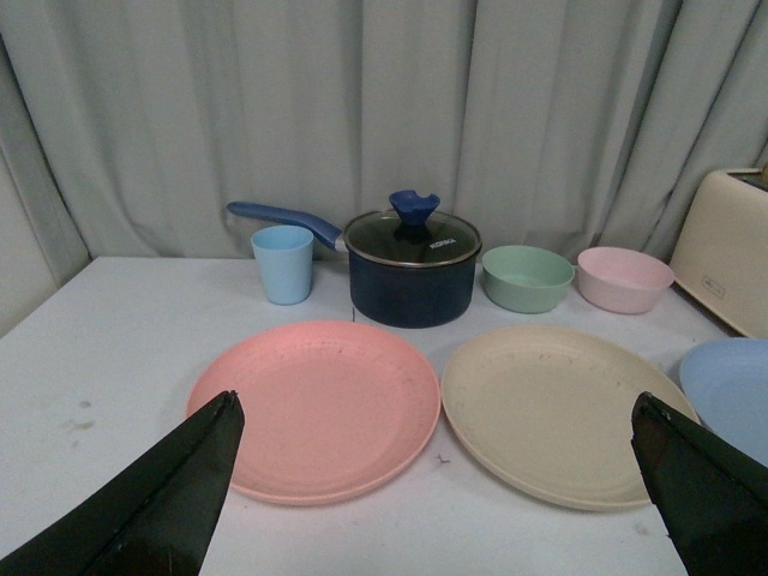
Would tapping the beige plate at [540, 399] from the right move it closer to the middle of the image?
yes
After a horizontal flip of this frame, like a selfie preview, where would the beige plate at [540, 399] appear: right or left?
left
